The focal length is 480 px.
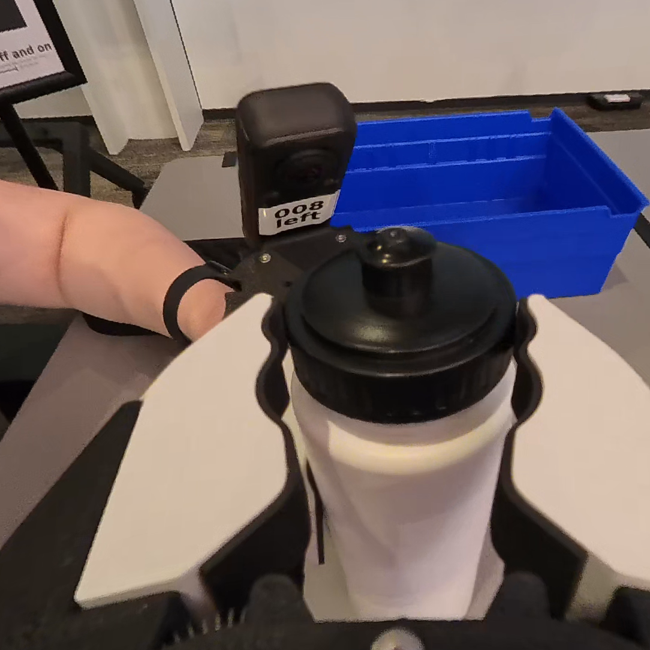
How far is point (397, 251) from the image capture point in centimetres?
12.3

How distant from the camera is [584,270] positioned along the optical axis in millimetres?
398

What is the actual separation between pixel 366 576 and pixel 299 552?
122mm

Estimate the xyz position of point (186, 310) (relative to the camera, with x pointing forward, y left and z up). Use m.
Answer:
(0.339, 0.087, 0.009)

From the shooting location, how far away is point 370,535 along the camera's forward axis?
6.33 inches

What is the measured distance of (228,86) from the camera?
2767 millimetres

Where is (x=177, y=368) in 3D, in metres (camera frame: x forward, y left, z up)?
(0.105, 0.029, -0.009)

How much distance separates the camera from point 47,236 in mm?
433

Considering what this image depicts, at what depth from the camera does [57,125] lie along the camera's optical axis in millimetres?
1576

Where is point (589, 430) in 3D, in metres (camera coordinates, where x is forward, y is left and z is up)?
(0.077, -0.046, -0.018)

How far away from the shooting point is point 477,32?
249.3 cm

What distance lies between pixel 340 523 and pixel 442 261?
9.6cm

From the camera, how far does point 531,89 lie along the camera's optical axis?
2657mm

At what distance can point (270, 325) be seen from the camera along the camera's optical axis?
0.121m
